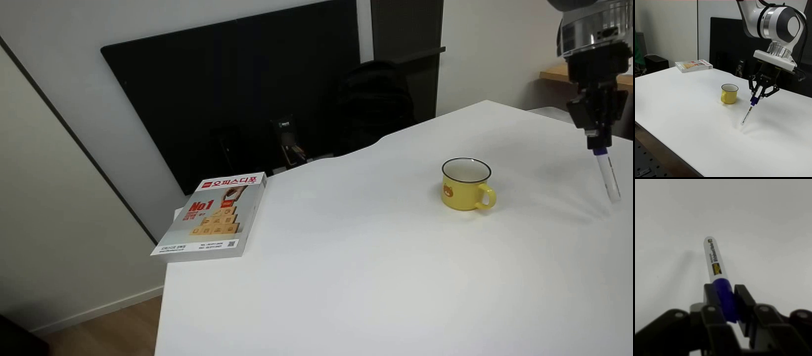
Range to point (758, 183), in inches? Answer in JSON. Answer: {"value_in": 13.5}
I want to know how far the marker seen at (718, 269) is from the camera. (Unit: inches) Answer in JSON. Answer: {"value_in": 7.6}
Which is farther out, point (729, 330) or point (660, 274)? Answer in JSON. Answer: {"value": "point (660, 274)"}
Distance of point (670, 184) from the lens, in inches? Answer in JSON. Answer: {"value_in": 12.0}
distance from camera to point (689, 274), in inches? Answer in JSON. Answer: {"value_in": 11.8}
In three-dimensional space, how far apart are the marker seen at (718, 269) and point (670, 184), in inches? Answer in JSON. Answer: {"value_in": 6.8}
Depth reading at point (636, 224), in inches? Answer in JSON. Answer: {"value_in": 11.2}
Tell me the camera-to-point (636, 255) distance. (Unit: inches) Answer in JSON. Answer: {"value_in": 11.1}
